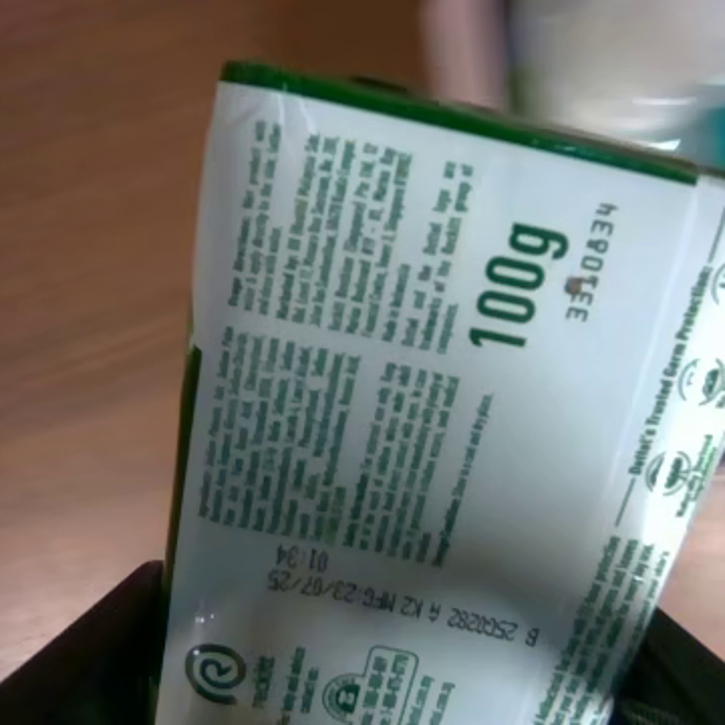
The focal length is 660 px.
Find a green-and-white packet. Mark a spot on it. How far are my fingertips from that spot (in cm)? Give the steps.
Where the fingertips would meet: pixel (371, 595), depth ≈ 9.5 cm
Green-and-white packet: pixel (498, 291), depth ≈ 6.1 cm
Ahead = object depth - fingertip depth = 6.1 - 9.5 = -3.4 cm
Right of the fingertips ≈ 1.2 cm
Down from the fingertips ≈ -4.1 cm
Total distance = √(ahead² + right² + down²) = √((-3.4)² + 1.2² + (-4.1)²) = 5.5 cm
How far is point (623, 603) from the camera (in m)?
0.07
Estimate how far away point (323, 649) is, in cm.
7.4
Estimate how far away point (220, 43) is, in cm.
27.9
